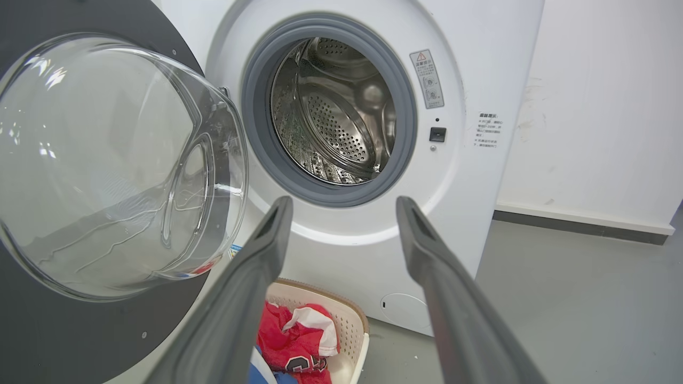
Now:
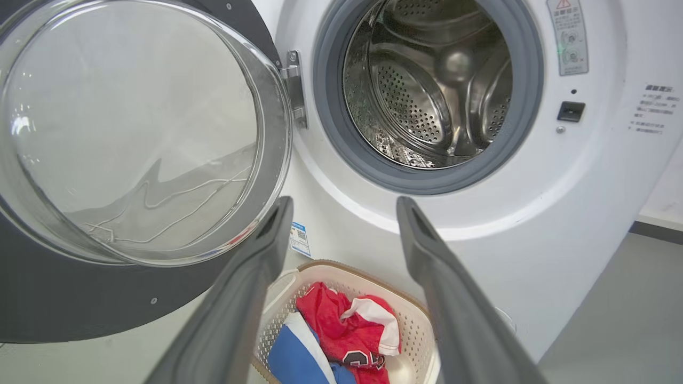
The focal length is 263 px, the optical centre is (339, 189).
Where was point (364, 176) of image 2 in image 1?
[295, 195]
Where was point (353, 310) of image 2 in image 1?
[294, 320]
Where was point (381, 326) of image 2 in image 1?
[320, 331]
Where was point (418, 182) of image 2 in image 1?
[340, 197]
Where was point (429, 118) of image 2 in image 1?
[355, 141]
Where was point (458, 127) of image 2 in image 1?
[379, 147]
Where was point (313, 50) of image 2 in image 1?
[240, 87]
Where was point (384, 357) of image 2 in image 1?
[326, 359]
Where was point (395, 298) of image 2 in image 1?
[331, 303]
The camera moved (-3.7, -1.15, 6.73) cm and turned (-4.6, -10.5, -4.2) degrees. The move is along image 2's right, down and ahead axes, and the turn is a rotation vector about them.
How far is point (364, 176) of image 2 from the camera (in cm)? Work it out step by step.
Match in image 1: (295, 195)
Lens distortion: small
Corrected for the turn = (295, 195) rotated by (4.6, 10.5, 4.2) degrees = (344, 172)
Shift in x = 344 - 364 = -20 px
Pixels from centre = 344 - 339 = 5 px
Depth = (focal length * move right - pixels from centre * move ahead) / shift = (263 * (-3.7) - 5 * 6.73) / (-20) = (-973.1 - 33.65) / (-20) = -1006.75 / (-20) = 50.3 cm
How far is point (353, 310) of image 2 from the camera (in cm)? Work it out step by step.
Match in image 1: (294, 320)
Lens distortion: small
Corrected for the turn = (294, 320) rotated by (4.6, 10.5, 4.2) degrees = (335, 291)
Shift in y = 291 - 310 = -19 px
Pixels from centre = 291 - 189 = 102 px
Depth = (focal length * move down - pixels from centre * move ahead) / shift = (263 * (-1.15) - 102 * 6.73) / (-19) = (-302.45 - 686.46) / (-19) = -988.91 / (-19) = 52.0 cm
